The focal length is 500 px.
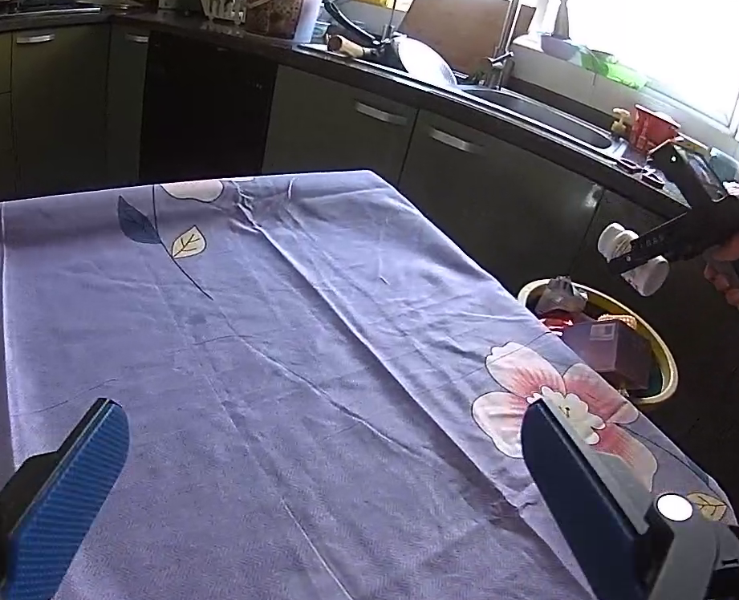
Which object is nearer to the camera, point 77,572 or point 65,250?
point 77,572

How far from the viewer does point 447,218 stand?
3.370ft

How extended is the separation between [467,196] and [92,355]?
2.729ft

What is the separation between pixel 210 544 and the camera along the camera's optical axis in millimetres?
213

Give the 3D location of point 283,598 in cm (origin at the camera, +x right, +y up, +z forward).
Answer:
(-3.7, -14.2, 20.0)

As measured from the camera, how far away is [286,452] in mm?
274

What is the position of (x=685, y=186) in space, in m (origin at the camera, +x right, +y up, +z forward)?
(0.322, 0.107, 0.416)

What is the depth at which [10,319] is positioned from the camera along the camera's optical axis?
0.933 feet

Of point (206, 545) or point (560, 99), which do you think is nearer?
point (206, 545)

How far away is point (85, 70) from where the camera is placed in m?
1.448

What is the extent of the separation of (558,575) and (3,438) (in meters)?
0.323

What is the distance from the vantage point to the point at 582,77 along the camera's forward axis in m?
1.226

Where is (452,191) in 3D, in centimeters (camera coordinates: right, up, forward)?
(17.4, 22.2, 99.6)

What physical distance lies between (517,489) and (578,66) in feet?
4.355

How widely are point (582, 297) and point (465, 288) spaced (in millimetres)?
226

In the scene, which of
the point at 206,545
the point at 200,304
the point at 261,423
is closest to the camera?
the point at 206,545

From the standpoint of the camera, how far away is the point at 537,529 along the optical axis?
0.860 feet

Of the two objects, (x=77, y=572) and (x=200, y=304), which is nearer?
(x=77, y=572)

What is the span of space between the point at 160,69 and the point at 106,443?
1599 millimetres

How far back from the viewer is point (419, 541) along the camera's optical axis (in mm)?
244

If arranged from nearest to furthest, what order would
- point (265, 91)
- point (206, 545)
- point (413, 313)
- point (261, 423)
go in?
point (206, 545), point (261, 423), point (413, 313), point (265, 91)

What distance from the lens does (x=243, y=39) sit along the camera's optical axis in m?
1.136

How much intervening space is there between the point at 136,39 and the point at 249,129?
2.109ft
